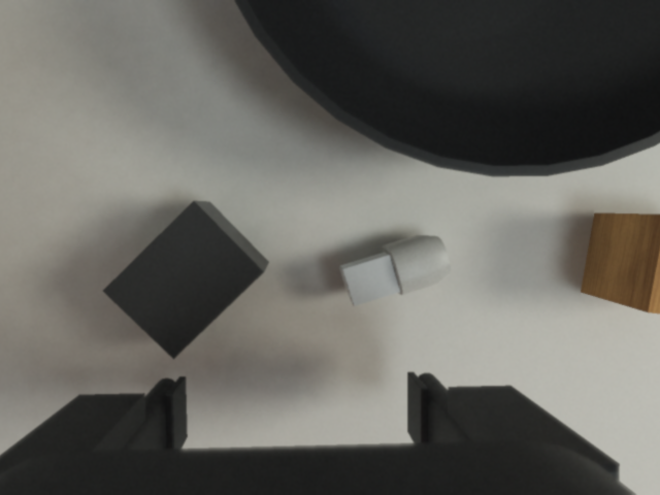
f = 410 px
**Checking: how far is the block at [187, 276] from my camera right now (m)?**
0.135

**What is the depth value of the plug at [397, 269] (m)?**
0.149

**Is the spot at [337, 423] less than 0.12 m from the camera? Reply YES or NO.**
NO

